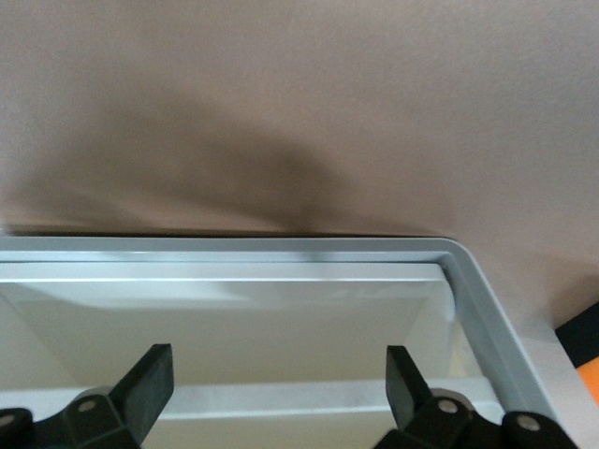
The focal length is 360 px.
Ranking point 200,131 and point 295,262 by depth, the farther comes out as point 295,262.
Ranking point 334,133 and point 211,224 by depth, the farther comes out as point 211,224.
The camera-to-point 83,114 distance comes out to 0.156 metres.
